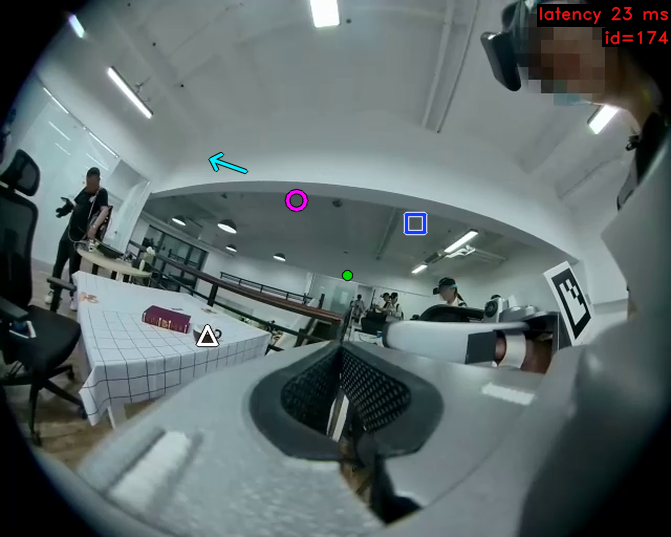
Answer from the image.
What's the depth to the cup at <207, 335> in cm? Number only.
53
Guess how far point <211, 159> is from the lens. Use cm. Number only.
190
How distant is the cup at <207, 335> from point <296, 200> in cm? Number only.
392
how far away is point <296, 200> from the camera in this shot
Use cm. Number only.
387
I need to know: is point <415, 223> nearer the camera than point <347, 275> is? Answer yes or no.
Yes.
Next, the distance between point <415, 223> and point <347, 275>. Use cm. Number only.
320
